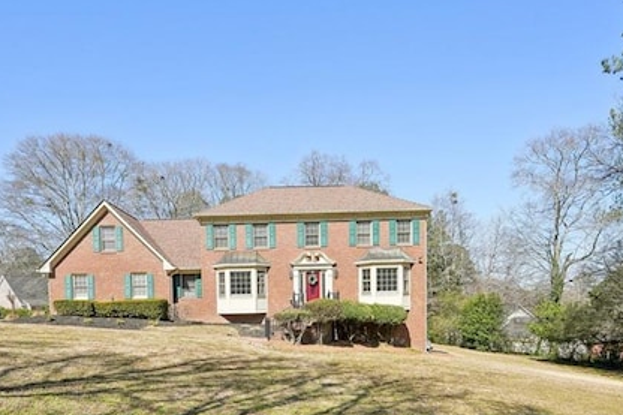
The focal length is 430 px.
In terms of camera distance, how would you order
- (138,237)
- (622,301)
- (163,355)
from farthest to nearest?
(138,237)
(622,301)
(163,355)

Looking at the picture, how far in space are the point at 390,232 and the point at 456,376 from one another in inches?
435

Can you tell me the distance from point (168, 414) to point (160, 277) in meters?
17.2

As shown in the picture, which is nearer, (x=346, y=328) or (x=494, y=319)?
(x=346, y=328)

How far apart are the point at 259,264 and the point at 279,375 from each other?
12368mm

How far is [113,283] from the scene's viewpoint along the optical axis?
834 inches

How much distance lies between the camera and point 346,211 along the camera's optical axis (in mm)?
21259

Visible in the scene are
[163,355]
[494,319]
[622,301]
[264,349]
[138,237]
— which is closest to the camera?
[163,355]

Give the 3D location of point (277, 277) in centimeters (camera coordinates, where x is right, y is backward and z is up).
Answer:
(-173, -2109, -354)

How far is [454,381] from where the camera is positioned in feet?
32.5

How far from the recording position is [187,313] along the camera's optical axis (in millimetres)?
21385

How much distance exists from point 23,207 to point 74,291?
13456mm

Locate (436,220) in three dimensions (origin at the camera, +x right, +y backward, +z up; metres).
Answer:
(10.37, -37.68, -1.30)

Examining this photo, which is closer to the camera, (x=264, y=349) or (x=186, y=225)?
(x=264, y=349)

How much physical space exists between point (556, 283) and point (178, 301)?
2410cm

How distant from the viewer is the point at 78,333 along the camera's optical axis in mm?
12700

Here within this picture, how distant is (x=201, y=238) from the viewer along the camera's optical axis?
23.0 m

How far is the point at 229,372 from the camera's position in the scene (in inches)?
326

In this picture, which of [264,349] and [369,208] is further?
[369,208]

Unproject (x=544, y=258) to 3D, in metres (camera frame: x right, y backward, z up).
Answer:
(15.74, -30.96, -3.63)

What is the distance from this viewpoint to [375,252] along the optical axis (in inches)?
828

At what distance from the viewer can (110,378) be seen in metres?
6.58

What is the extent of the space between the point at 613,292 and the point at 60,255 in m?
25.7
